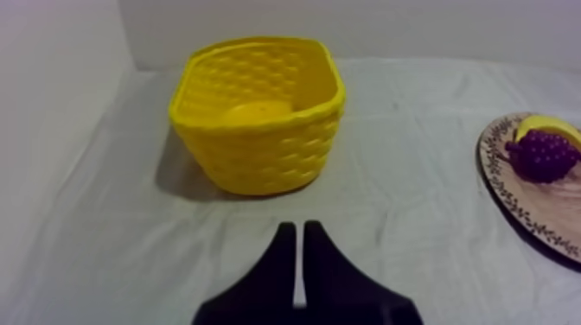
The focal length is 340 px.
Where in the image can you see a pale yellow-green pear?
(258, 111)

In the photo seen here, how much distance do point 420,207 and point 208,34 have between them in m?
0.521

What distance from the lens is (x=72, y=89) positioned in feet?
1.470

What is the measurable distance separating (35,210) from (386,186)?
46.6 centimetres

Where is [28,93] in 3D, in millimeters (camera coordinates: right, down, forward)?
(-354, -97, 343)

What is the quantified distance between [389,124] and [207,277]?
1.115 feet

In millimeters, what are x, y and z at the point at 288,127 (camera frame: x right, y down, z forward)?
(-2, -35, 312)

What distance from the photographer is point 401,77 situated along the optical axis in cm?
60.1

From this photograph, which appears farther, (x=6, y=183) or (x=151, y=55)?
(x=151, y=55)

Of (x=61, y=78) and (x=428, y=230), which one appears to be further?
(x=61, y=78)

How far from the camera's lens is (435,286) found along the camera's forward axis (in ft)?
0.940

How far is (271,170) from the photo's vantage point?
1.146 feet

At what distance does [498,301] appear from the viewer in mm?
262

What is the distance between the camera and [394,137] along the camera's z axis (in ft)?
1.526

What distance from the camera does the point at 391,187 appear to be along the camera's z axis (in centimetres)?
39.3

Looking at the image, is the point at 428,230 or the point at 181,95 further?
the point at 181,95

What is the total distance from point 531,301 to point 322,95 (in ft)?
1.147

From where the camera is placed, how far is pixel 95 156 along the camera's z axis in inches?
18.39
